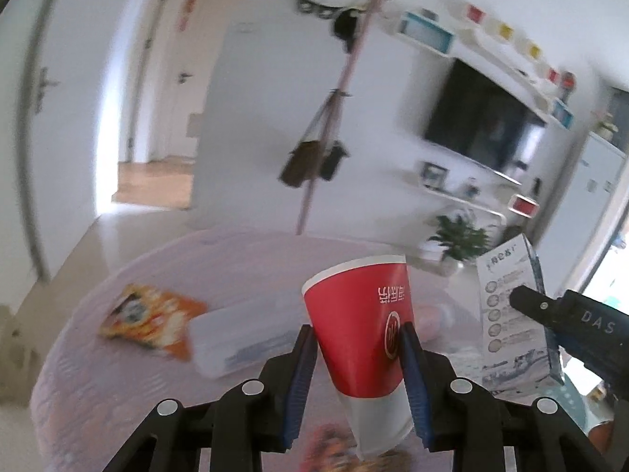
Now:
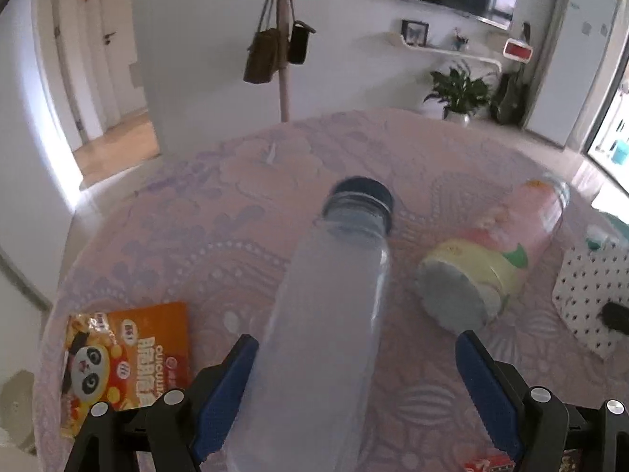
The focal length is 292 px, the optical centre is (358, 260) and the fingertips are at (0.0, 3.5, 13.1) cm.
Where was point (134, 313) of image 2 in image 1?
[178, 298]
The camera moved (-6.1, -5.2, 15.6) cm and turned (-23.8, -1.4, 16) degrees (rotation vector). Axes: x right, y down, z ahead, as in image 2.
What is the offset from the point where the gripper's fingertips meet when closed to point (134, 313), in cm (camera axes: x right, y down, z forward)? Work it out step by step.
In image 1: (178, 298)
Lens distortion: too large to triangulate
Depth by eye ≈ 13.1 cm
Right of the camera ≈ -13.2 cm
Down from the camera ≈ 3.1 cm
From the fingertips = (right, down, depth) − fingertips = (-13.2, 3.1, 13.1) − (0.0, 3.5, 13.1) = (-13.2, -0.4, 0.0) cm
Would the fingertips close on that exact spot? no
